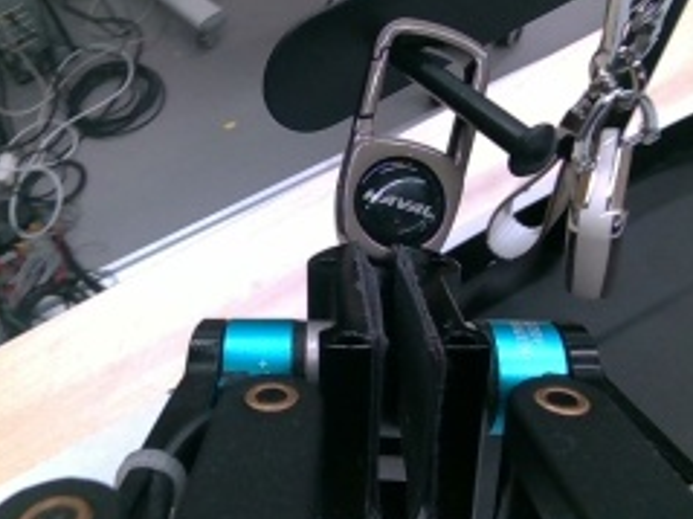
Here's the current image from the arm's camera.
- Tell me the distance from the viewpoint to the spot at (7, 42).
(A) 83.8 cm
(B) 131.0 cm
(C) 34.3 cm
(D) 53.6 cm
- B
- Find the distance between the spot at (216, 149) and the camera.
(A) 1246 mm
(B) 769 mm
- A
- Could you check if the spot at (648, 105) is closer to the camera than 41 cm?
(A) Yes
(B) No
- A
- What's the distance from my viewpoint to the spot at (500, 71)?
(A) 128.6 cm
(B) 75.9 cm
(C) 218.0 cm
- A
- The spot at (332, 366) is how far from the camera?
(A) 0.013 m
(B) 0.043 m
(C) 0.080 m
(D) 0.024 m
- C
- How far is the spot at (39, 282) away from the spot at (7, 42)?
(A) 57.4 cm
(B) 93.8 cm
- A
